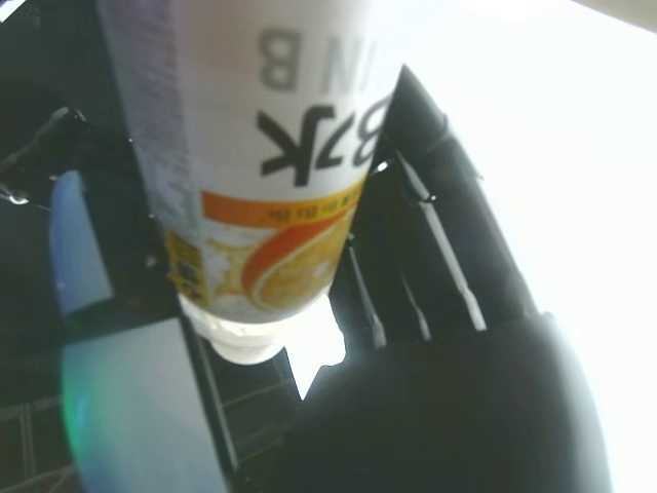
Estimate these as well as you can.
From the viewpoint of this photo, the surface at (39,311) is 57 centimetres away.
